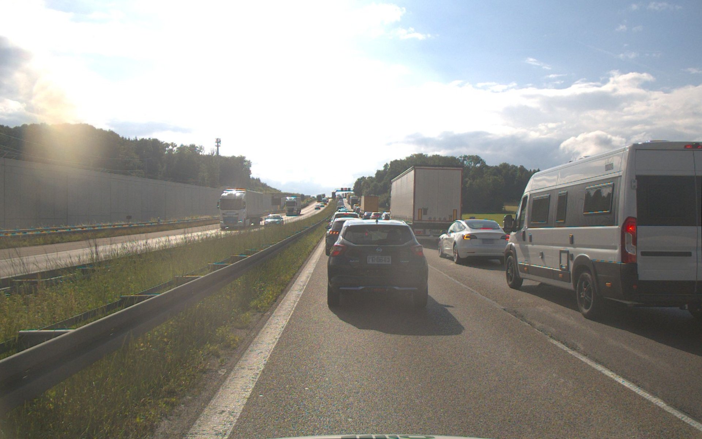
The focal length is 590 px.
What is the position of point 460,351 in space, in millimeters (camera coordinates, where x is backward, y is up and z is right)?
(-6937, -1513, 1223)

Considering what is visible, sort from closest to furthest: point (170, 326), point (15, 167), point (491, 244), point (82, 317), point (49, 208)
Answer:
point (82, 317) < point (170, 326) < point (491, 244) < point (15, 167) < point (49, 208)

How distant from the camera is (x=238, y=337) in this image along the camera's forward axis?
7.24 metres

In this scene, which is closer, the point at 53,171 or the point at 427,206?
the point at 427,206

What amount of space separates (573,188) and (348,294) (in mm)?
4246

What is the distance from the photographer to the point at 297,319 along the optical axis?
886 centimetres

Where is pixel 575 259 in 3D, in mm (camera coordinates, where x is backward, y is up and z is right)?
(-9818, -694, 3641)

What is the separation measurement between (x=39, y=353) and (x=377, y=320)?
5.81 meters

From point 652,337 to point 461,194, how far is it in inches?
916

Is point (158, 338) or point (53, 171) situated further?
point (53, 171)

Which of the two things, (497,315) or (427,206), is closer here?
(497,315)

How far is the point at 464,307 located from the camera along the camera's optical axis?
10.1m

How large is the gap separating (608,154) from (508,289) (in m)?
4.73

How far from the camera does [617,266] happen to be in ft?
27.1

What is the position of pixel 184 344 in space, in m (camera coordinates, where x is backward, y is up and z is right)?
(-6.25, -1.30, -1.82)

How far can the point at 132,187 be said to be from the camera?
70.1m

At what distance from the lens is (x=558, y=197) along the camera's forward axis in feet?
34.9

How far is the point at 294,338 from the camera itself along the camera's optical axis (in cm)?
742

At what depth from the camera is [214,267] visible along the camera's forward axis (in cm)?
983

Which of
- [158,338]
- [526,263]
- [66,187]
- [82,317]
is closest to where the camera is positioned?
[82,317]

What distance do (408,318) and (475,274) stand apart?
7.38 meters

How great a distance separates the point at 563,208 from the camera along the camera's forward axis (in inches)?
413

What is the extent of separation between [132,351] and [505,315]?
6.19m
